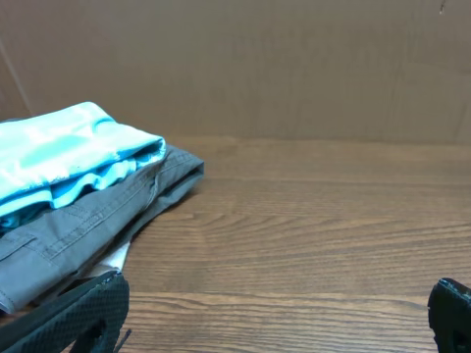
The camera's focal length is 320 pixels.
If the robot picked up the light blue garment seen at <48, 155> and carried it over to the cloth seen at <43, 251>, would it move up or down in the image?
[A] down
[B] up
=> A
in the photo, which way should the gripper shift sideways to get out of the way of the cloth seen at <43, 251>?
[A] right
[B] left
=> A
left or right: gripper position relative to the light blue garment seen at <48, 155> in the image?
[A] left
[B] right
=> B
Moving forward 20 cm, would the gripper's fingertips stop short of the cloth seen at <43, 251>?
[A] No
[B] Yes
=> A
